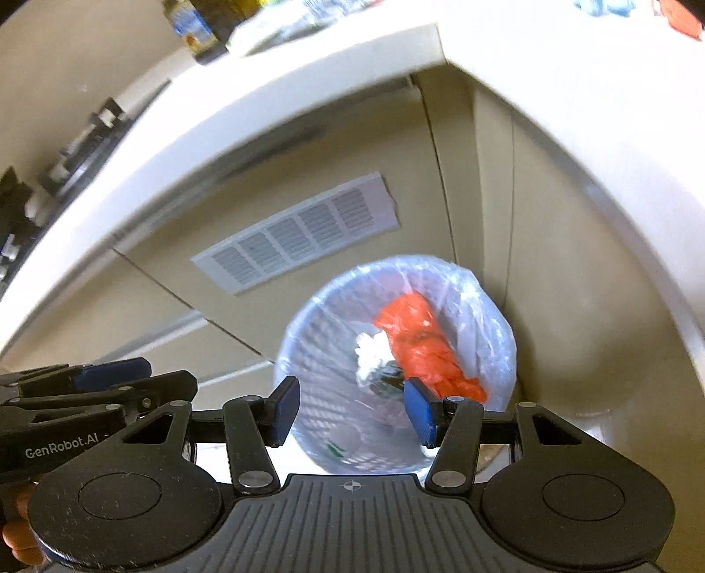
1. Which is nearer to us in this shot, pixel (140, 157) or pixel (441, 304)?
pixel (140, 157)
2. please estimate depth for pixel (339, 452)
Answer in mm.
307
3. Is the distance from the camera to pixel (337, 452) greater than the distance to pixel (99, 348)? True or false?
false
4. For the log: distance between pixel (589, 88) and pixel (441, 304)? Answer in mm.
294
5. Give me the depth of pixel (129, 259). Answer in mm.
322
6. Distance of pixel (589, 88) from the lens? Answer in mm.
76
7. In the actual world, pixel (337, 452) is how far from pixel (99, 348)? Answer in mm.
443
